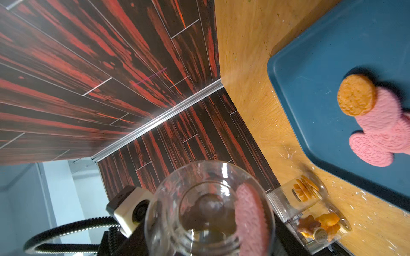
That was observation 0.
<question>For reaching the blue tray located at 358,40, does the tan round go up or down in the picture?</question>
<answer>up</answer>
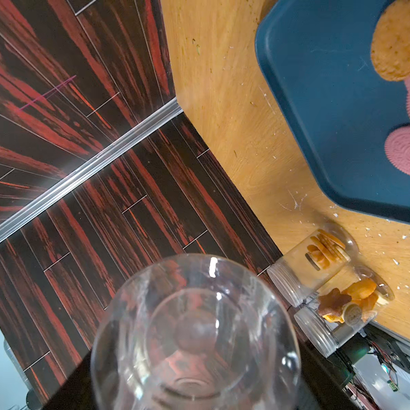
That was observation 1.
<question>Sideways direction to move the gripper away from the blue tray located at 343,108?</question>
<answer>left</answer>
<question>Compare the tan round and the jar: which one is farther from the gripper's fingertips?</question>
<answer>jar</answer>
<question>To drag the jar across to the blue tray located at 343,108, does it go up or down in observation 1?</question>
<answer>up</answer>
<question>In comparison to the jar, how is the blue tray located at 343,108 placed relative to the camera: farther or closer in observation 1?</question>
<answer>closer</answer>
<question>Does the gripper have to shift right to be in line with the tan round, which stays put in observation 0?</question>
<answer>Yep</answer>
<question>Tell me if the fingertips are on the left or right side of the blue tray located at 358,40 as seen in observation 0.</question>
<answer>left</answer>
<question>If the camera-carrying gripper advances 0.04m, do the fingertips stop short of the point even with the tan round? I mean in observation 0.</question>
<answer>Yep</answer>
